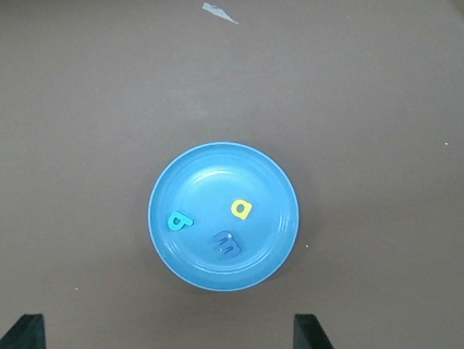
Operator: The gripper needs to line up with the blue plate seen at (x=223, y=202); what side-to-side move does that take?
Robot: Roughly 4.6 cm to the right for the blue plate seen at (x=223, y=202).
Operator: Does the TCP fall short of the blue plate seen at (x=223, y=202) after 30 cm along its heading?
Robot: yes
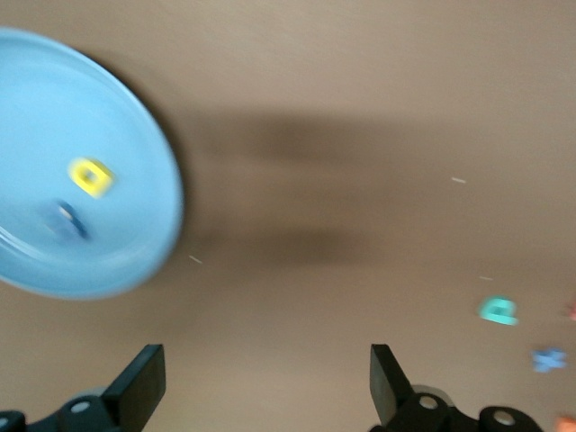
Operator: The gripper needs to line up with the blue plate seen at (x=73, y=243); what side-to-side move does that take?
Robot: Roughly 17.5 cm to the left for the blue plate.
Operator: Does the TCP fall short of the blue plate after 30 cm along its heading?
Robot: no
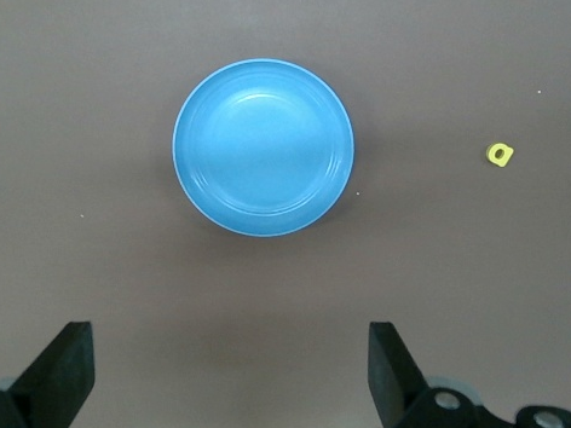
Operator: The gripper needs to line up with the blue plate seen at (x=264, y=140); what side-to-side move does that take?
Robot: Roughly 1.3 cm to the right for the blue plate seen at (x=264, y=140).
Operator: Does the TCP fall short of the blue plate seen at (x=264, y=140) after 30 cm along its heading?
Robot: yes
